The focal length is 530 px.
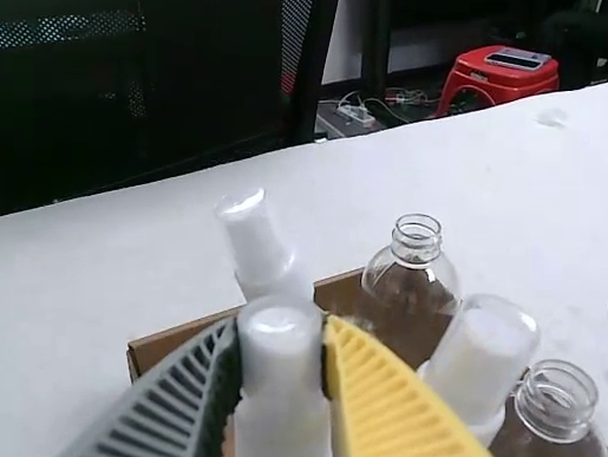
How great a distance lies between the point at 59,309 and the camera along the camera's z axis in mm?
342

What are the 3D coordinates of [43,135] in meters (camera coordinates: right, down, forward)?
(-0.261, -0.093, 0.531)

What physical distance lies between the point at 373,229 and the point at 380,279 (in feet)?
0.514

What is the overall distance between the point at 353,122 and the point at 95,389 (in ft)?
5.824

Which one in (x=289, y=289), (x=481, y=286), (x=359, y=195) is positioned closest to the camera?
(x=289, y=289)

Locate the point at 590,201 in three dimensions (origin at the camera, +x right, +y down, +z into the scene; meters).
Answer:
(0.220, -0.021, 0.413)

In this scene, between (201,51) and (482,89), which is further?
(482,89)

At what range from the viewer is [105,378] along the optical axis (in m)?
0.298

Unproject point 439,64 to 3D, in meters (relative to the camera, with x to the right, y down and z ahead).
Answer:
(0.579, -0.700, 2.276)

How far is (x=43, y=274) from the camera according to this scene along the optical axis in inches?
14.58

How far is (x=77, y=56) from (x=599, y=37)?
1526mm

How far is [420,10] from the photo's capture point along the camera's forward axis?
6.710ft

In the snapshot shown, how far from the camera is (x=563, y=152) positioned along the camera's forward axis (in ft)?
1.551

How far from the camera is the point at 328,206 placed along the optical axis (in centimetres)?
42.0

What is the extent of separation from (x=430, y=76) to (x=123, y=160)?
193.1cm

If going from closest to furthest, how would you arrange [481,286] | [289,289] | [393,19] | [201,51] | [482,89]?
[289,289] → [481,286] → [201,51] → [482,89] → [393,19]

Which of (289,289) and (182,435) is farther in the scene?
(289,289)

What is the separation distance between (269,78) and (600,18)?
4.377ft

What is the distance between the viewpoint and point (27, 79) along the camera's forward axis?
49.0 cm

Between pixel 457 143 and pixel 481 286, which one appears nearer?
pixel 481 286

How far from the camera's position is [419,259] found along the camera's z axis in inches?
8.89

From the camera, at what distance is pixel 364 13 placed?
2.095 m

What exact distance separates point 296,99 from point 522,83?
1036 millimetres
